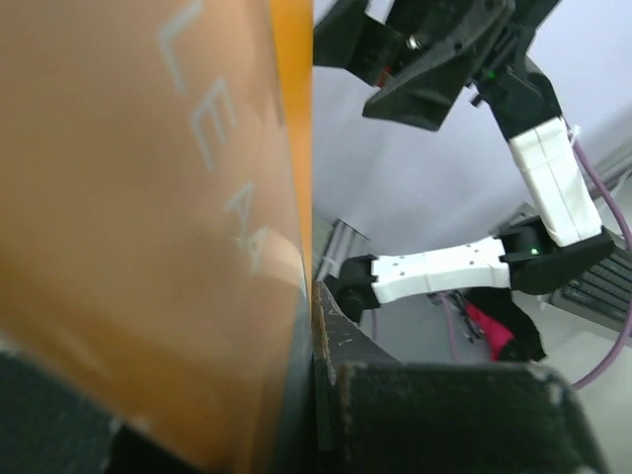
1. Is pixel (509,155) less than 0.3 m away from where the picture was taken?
No
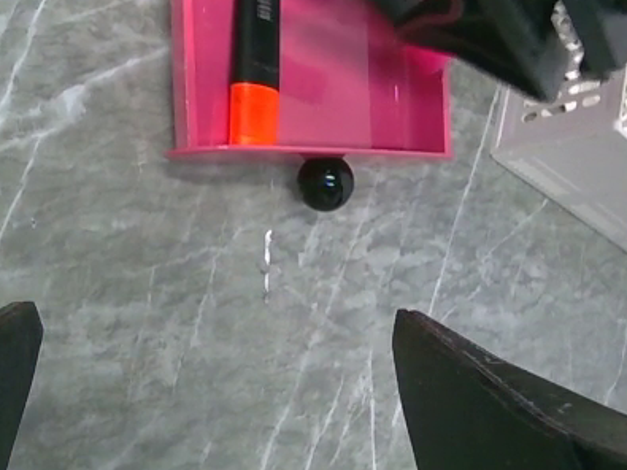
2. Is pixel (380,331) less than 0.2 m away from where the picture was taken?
No
